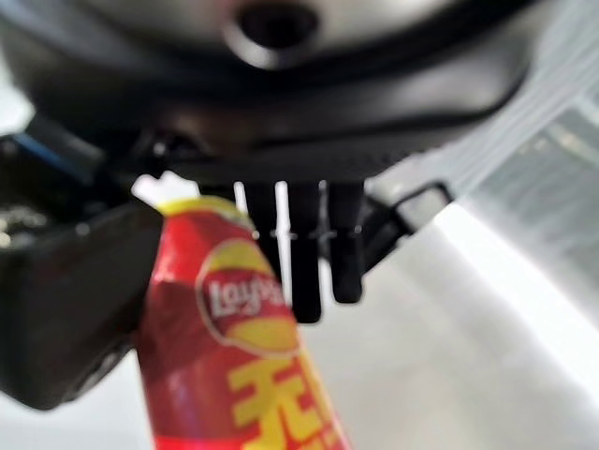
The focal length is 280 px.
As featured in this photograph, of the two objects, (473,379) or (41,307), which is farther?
(473,379)

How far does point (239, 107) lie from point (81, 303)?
58 millimetres

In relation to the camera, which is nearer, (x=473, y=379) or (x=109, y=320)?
(x=109, y=320)

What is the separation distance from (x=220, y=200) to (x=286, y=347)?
6.4 cm

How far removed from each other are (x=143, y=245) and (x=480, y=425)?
279mm

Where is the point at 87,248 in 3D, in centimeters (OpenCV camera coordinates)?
(-4.5, 0.3, 6.1)

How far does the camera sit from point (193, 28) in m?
0.043

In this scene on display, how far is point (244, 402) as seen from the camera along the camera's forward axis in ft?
0.283

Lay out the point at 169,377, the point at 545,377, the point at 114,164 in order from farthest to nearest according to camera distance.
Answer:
1. the point at 545,377
2. the point at 169,377
3. the point at 114,164

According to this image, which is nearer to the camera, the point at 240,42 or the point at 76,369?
the point at 240,42

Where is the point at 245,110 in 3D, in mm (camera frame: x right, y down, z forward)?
(-10, -23, 52)

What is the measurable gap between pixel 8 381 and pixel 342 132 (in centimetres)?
9.5

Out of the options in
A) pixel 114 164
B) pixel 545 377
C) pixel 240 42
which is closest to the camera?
pixel 240 42

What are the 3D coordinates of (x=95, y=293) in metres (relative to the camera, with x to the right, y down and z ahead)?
(-0.050, 0.014, 0.070)

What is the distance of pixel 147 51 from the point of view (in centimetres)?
4.5

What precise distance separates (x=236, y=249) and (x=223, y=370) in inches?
1.68

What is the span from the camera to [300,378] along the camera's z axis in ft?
0.320

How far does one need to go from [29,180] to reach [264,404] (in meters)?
0.086

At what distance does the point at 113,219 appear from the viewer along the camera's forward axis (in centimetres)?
6.4

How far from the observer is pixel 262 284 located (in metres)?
0.108

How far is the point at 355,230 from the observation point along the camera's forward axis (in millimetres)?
135

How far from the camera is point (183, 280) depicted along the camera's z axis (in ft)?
0.323

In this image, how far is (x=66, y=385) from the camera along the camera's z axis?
7.6cm
